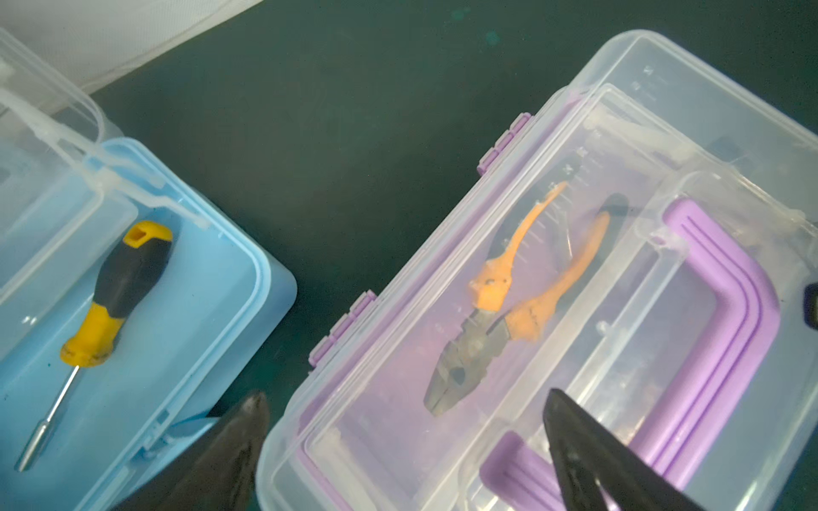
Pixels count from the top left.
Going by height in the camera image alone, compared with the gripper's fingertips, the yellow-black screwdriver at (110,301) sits higher.
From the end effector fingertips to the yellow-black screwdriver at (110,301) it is 248 mm.
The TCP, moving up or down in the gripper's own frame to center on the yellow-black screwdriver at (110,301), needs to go 40 mm down.
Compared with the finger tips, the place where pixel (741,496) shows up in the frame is lower.
